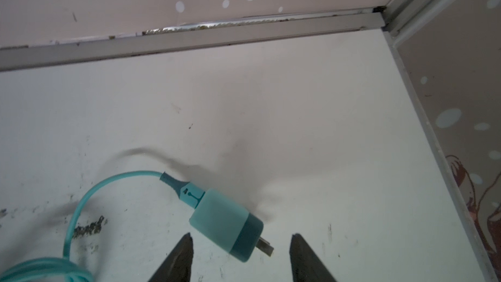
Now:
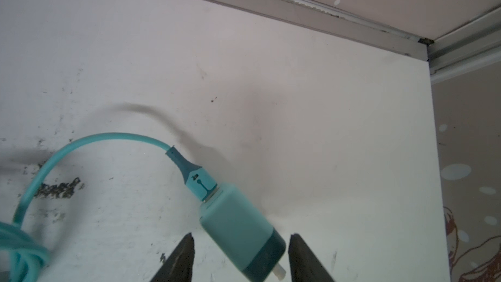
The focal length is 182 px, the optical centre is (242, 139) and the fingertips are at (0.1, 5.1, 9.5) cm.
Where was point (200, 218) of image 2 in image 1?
[189, 222]
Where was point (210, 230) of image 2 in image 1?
[199, 229]
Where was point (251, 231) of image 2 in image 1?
[231, 220]
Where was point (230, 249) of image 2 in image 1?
[217, 237]
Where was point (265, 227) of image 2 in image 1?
[242, 214]
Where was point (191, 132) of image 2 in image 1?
[177, 158]
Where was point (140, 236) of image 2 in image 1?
[156, 249]
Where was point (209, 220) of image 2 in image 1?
[195, 221]
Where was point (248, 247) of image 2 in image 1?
[231, 233]
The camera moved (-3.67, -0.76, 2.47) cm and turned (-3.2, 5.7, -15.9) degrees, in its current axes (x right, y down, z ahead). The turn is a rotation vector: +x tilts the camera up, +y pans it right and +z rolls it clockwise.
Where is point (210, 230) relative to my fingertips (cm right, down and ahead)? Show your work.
Same point in image 1: (199, 229)
Lens distortion: small
With the camera's turn undone = (199, 229) rotated by (3.2, -5.7, 15.9) degrees = (159, 202)
Parallax in x = 159 - 210 = -51 px
Pixels from centre = 159 - 242 = -83 px
Depth = (focal length × move right - pixels from centre × move ahead) / parallax = (182 × (-3.67) - (-83) × 2.47) / (-51) = (-667.94 - (-205.01)) / (-51) = -462.93 / (-51) = 9.1 cm
Right of the camera ≈ -1.6 cm
Down from the camera ≈ 4.2 cm
From the fingertips = (right, down, depth) - fingertips = (-1.6, 4.2, 9.1) - (0.1, 5.1, 9.5) = (-1.7, -0.9, -0.4) cm
Is that point where the fingertips would close? yes
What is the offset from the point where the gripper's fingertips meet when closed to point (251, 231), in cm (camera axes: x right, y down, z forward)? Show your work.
Same point in image 1: (231, 220)
Lens distortion: small
With the camera's turn undone = (231, 220) rotated by (3.2, -5.7, 15.9) degrees = (193, 201)
Parallax in x = 193 - 251 = -58 px
Pixels from centre = 193 - 242 = -49 px
Depth = (focal length × move right - pixels from centre × move ahead) / parallax = (182 × (-3.67) - (-49) × 2.47) / (-58) = (-667.94 - (-121.03)) / (-58) = -546.91 / (-58) = 9.4 cm
Right of the camera ≈ 0.5 cm
Down from the camera ≈ 4.4 cm
From the fingertips = (right, down, depth) - fingertips = (0.5, 4.4, 9.4) - (0.1, 5.1, 9.5) = (0.4, -0.7, -0.1) cm
Is that point where the fingertips would close? yes
